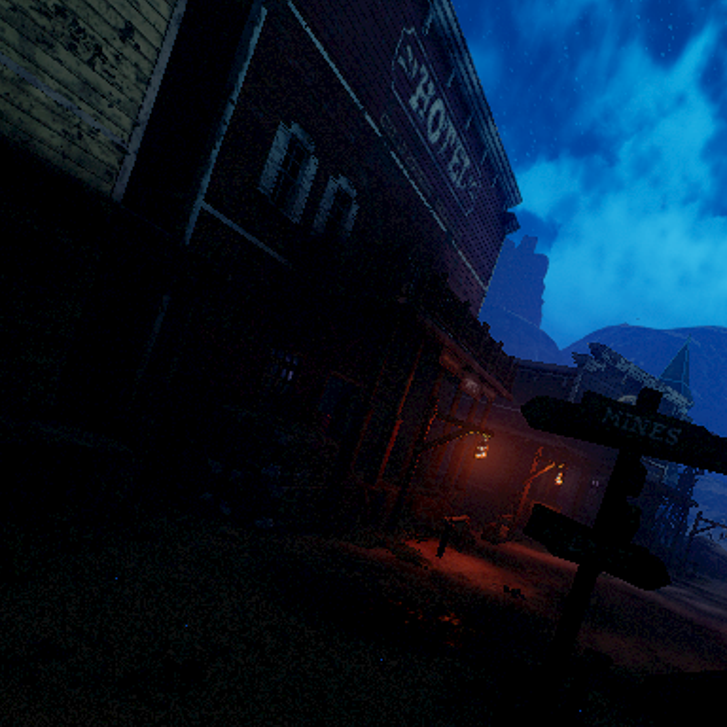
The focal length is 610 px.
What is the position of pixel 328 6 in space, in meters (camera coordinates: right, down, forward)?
(-0.56, -6.83, 13.03)

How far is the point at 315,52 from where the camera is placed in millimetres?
12975

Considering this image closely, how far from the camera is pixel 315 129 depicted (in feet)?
44.5

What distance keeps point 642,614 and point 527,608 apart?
5.22 meters

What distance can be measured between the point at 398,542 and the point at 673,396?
23.7 m

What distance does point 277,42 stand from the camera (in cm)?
1207

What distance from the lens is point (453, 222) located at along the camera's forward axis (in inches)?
822

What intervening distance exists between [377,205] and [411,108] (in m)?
2.67

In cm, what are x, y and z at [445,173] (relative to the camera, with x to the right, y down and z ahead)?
(265, -572, 1939)

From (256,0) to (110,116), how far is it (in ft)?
12.5

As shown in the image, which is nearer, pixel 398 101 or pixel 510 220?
pixel 398 101

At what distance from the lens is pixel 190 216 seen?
36.8 feet

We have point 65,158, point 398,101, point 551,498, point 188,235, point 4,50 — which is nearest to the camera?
point 4,50

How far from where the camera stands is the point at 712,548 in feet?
115

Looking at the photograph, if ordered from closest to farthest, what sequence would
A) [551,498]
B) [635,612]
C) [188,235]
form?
1. [188,235]
2. [635,612]
3. [551,498]

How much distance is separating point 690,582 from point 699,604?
7.71 metres

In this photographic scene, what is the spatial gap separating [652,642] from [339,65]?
44.5ft

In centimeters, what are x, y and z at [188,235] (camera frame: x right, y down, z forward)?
(-292, -210, 1128)

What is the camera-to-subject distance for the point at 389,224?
1717 centimetres

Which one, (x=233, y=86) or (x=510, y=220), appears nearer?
(x=233, y=86)

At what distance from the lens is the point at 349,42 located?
13.8 meters

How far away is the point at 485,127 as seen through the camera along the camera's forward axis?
67.6 ft

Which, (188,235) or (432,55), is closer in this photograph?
(188,235)
